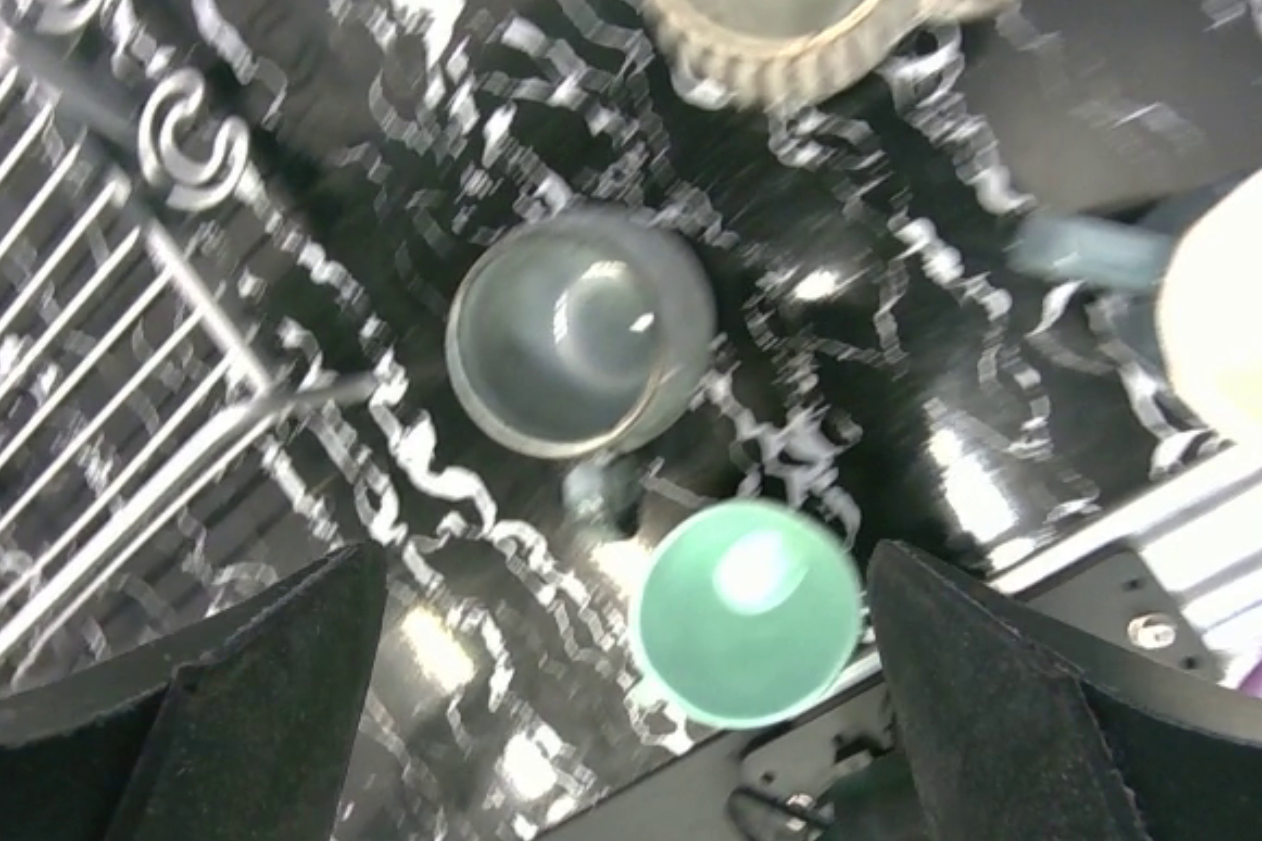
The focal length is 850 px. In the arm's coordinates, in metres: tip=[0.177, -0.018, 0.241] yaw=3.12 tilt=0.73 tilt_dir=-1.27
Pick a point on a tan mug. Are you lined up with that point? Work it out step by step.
Tan mug: pixel (772, 9)
Where the gripper would land, going straight down: (776, 400)
Gap right in the image ≈ -0.004 m
Gap up in the image ≈ 0.158 m
Image right, in the arm's axes = (cos(yaw), sin(yaw)) = (cos(3.12), sin(3.12)) = (-1.000, 0.022)
Image up, in the arm's axes = (-sin(yaw), cos(yaw)) = (-0.022, -1.000)
Move = gap right * image right + gap up * image up = -0.004 * (-1.000, 0.022) + 0.158 * (-0.022, -1.000) = (0.001, -0.158) m
Target = tip + move = (0.177, -0.018) + (0.001, -0.158) = (0.178, -0.176) m
Length of the move = sqrt(0.001^2 + (-0.158)^2) = 0.158 m
Lined up (within 0.02 m)? 0.158 >= 0.02, so no
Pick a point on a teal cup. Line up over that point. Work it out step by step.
Teal cup: pixel (748, 607)
Where the gripper would land, going straight down: (776, 400)
Gap right in the image ≈ -0.010 m
Gap up in the image ≈ -0.093 m
Image right, in the arm's axes = (cos(yaw), sin(yaw)) = (cos(3.12), sin(3.12)) = (-1.000, 0.022)
Image up, in the arm's axes = (-sin(yaw), cos(yaw)) = (-0.022, -1.000)
Move = gap right * image right + gap up * image up = -0.010 * (-1.000, 0.022) + (-0.093) * (-0.022, -1.000) = (0.012, 0.093) m
Target = tip + move = (0.177, -0.018) + (0.012, 0.093) = (0.189, 0.075) m
Length of the move = sqrt(0.012^2 + 0.093^2) = 0.094 m
Lined up before the move (within 0.02 m)? 0.094 >= 0.02, so no
